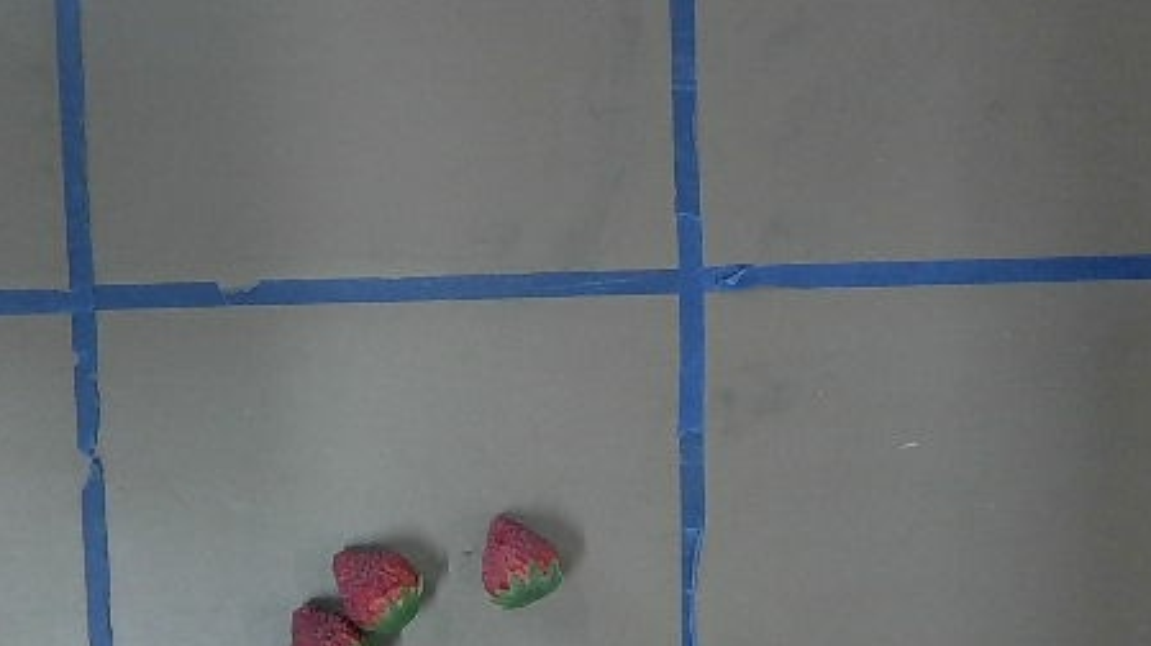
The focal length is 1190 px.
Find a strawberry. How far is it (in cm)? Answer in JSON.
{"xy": [521, 560], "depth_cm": 46.1}
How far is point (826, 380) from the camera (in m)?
0.485
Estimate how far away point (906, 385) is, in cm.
48.6
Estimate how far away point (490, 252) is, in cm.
47.9
